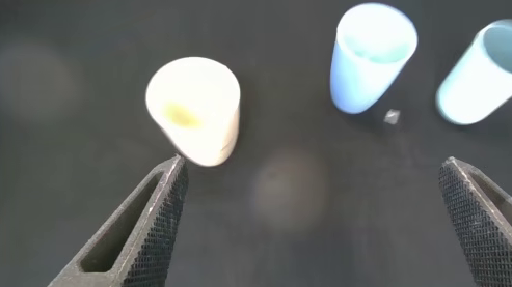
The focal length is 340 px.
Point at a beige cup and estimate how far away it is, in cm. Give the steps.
Pixel: (194, 109)
Endpoints: (193, 57), (193, 162)
Size in the image = 162 − 57 = 105 px
Actual size ≈ 10.7 cm
Depth = focal length × actual size / size in the image = 340 × 10.7 / 105 = 34.6 cm
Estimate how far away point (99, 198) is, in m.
0.36
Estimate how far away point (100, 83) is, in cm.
40.9
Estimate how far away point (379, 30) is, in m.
0.34
